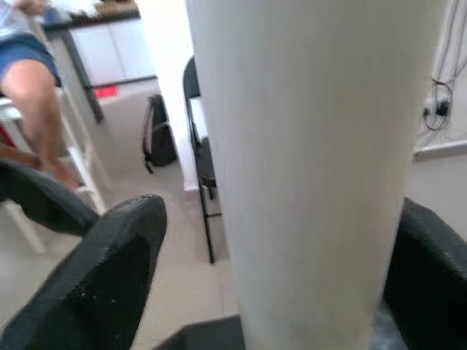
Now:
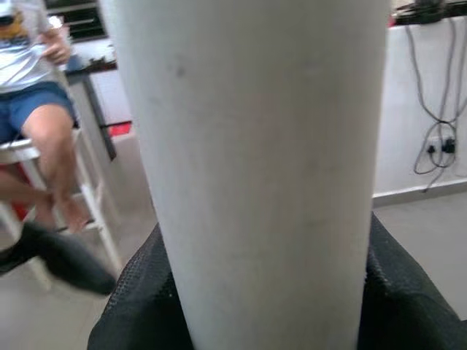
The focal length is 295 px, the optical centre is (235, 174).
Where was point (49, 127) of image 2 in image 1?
[29, 85]
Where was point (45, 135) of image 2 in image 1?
[26, 93]
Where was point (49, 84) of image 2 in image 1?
[27, 39]
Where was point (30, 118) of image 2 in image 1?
[7, 74]
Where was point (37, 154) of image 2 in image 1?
[18, 114]
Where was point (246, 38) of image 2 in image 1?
out of view
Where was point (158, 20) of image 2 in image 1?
out of view
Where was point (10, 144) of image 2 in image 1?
out of view
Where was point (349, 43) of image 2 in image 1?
out of view
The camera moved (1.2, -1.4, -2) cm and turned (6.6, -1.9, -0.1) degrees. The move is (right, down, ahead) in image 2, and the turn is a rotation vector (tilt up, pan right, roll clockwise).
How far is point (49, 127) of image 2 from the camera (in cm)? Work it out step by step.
Same point in image 1: (29, 85)
Lens distortion: small
Corrected for the turn = (29, 85) rotated by (-6.6, 1.9, 0.1) degrees = (49, 122)
Disparity in y = 122 - 127 = -5 px, too small to triangulate
Depth by eye ≈ 93.8 cm
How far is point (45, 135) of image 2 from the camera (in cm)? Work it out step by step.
Same point in image 1: (26, 93)
Lens distortion: small
Corrected for the turn = (26, 93) rotated by (-6.6, 1.9, 0.1) degrees = (45, 130)
Disparity in y = 130 - 135 = -5 px, too small to triangulate
Depth by eye ≈ 93.1 cm
